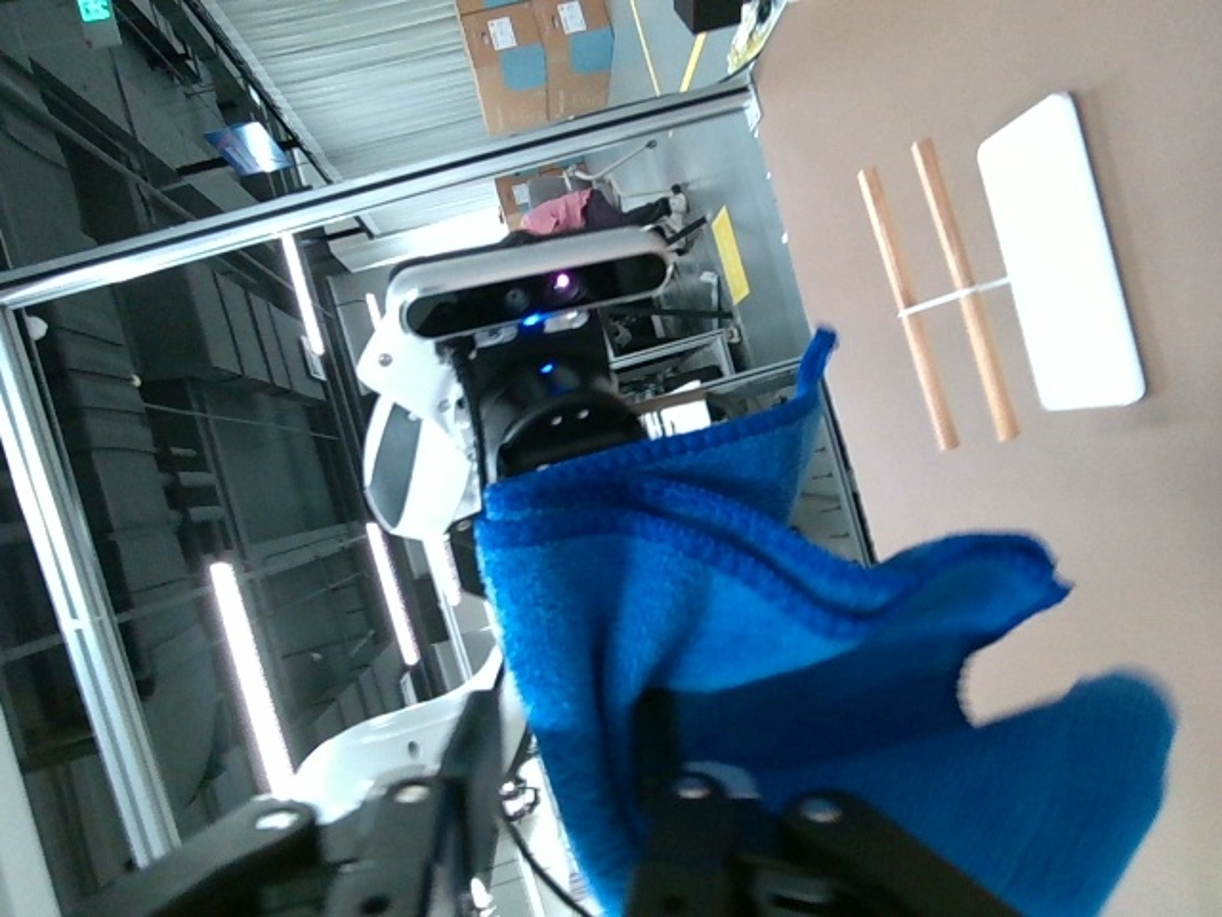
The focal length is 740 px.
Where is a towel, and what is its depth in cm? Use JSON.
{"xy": [646, 564], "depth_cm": 14.0}
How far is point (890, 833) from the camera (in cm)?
10.3
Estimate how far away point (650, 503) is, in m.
0.14
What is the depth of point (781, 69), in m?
1.00
